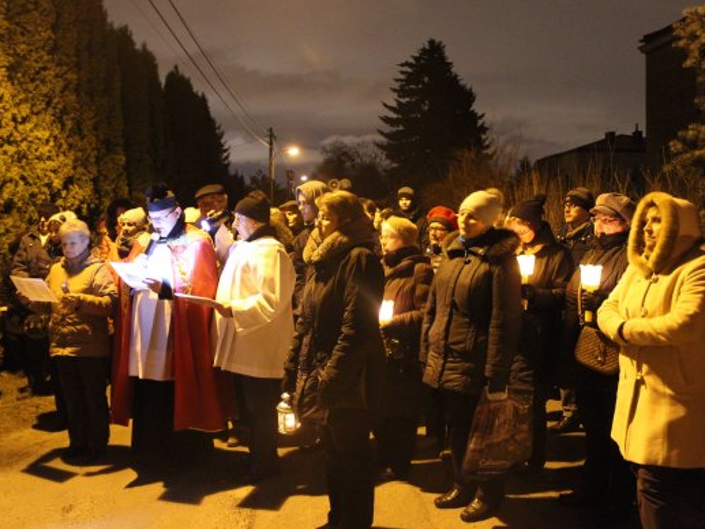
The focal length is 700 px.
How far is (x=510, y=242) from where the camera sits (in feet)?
16.0

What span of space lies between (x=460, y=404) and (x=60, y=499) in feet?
10.9

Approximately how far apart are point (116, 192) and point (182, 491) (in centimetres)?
1122

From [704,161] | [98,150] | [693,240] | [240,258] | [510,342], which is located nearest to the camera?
[693,240]

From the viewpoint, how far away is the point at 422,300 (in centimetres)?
577

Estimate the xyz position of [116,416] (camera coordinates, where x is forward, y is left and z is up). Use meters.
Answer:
(6.29, 2.14, -1.38)

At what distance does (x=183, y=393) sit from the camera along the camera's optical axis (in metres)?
6.03

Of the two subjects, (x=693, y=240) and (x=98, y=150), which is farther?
(x=98, y=150)

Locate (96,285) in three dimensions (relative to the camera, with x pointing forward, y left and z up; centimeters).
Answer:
(634, 235, -19)

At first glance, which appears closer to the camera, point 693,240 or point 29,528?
point 693,240

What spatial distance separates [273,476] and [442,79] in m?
51.3

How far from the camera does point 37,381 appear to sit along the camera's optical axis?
9.04m

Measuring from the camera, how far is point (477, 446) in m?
4.84

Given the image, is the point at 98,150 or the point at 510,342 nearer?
the point at 510,342

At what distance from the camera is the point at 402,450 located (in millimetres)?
5970

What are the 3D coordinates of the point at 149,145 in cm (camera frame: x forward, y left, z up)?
(1989, 584, 343)

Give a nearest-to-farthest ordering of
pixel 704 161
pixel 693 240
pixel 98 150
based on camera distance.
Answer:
1. pixel 693 240
2. pixel 704 161
3. pixel 98 150

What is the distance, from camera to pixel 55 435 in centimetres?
735

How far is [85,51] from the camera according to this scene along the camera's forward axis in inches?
536

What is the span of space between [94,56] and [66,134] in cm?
273

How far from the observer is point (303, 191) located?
7.50 metres

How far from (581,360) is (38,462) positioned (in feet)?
16.2

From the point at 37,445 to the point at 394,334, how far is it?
4.00 metres
